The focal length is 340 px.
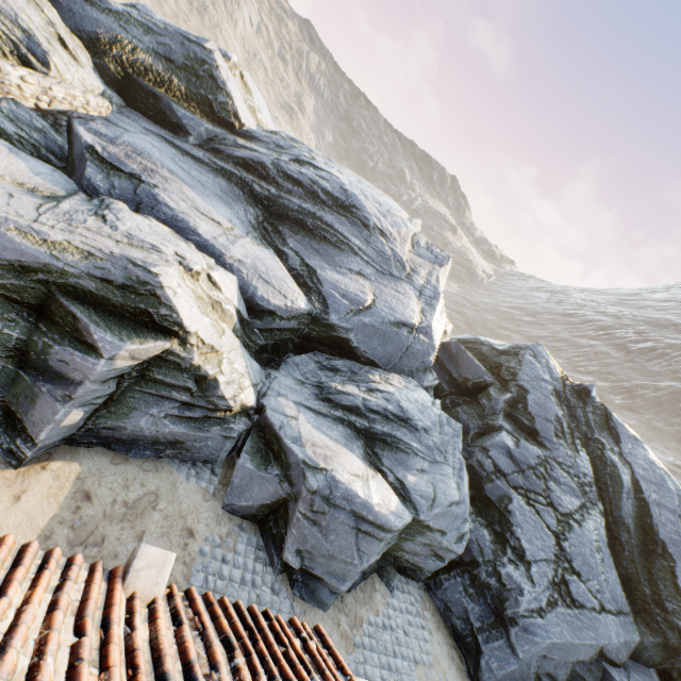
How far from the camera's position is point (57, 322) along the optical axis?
18.1 feet

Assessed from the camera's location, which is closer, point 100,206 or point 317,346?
point 100,206

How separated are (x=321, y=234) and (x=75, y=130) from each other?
8.20 metres

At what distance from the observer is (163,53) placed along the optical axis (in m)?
14.1

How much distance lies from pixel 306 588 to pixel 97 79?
17.8 m

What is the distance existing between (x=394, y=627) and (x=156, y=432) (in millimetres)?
7492

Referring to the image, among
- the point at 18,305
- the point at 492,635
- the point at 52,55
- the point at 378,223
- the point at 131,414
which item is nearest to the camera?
the point at 18,305

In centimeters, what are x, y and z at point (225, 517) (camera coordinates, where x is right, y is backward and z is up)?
(-254, -750, -390)

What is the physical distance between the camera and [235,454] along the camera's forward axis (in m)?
8.88

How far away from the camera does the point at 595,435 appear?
14.1 metres

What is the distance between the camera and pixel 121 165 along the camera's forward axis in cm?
941

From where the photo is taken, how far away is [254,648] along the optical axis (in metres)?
3.10

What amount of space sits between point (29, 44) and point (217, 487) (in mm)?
13382

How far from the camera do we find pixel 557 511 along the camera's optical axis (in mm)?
11117

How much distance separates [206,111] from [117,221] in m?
12.4

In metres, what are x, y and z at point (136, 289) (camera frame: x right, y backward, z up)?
(-3.61, -6.03, 0.90)

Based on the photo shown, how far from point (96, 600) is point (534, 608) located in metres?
10.8

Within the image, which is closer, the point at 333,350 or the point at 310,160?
the point at 333,350

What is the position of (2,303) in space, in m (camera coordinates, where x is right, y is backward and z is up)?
(-5.21, -5.25, 0.57)

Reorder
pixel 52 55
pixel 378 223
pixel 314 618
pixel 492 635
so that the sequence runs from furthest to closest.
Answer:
pixel 378 223
pixel 52 55
pixel 492 635
pixel 314 618

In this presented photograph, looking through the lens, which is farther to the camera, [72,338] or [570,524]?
[570,524]

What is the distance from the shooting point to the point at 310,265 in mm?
11992

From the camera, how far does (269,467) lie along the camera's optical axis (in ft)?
25.3
